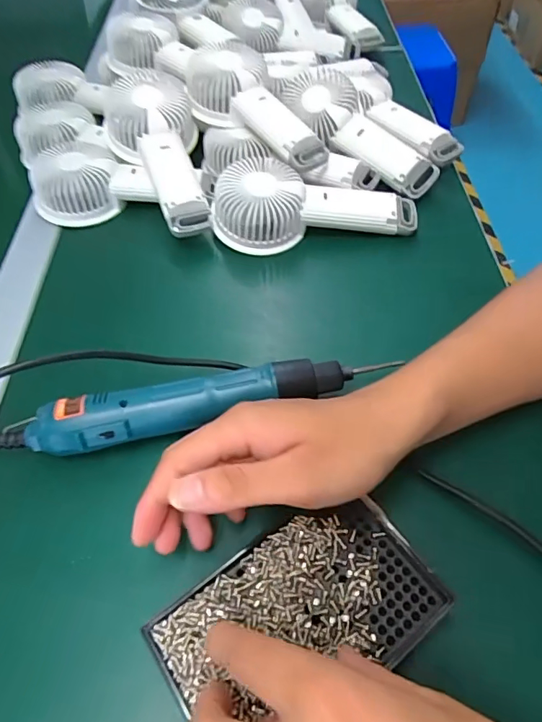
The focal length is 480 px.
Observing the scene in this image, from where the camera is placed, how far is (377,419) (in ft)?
0.81

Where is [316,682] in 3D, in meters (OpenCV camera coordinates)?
(0.015, 0.104, 0.153)

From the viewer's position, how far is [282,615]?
0.25 metres

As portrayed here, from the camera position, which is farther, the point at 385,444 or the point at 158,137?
the point at 158,137

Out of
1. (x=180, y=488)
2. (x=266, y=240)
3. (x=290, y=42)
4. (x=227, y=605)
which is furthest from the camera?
(x=290, y=42)

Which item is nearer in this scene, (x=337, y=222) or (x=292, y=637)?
(x=292, y=637)

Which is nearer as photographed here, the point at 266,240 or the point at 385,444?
the point at 385,444

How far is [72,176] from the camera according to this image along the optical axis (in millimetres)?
434

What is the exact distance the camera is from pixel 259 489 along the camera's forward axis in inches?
8.83

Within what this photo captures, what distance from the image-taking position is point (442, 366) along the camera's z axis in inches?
10.95

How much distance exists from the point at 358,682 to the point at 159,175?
0.40 m

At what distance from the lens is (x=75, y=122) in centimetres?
48.8

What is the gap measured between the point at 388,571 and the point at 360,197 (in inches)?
12.19

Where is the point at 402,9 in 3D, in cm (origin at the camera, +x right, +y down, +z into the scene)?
(40.5, -108.3, 146.5)

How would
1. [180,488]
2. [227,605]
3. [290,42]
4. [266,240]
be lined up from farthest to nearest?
[290,42], [266,240], [227,605], [180,488]

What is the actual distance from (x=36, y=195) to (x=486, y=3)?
1.74 meters

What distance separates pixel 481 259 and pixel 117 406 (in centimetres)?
32.6

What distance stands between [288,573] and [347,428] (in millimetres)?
89

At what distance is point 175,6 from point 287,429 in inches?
22.26

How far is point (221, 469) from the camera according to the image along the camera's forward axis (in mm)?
230

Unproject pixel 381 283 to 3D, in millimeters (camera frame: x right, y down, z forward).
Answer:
(96, -67, 414)

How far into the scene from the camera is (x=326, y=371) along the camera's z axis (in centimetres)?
31.8

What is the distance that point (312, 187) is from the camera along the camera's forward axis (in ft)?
1.40
